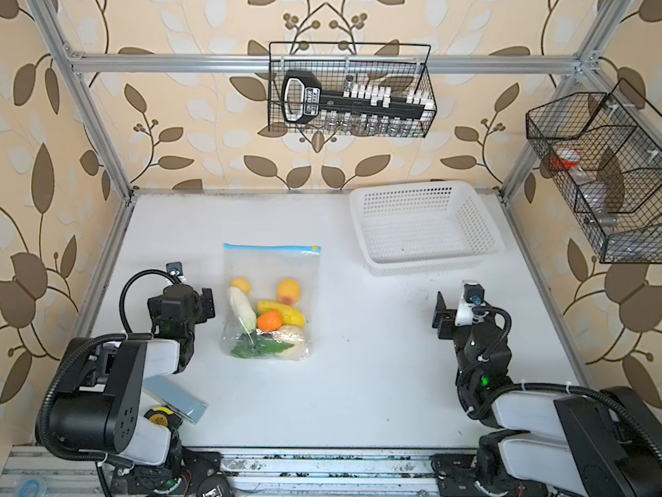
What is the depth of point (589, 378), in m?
0.924
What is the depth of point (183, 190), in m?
1.254
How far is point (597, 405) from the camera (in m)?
0.495
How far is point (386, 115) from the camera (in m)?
0.870
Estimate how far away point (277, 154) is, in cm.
115.6
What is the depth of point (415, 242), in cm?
110.6
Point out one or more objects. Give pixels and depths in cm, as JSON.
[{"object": "grey blue flat plate", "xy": [167, 392], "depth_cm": 85.4}, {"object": "black socket tool set", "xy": [304, 99], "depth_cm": 85.6}, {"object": "red capped item in basket", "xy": [569, 158], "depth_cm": 82.0}]
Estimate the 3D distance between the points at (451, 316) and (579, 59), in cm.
67.2
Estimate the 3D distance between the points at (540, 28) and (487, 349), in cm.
72.0
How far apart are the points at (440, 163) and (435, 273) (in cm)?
34.9
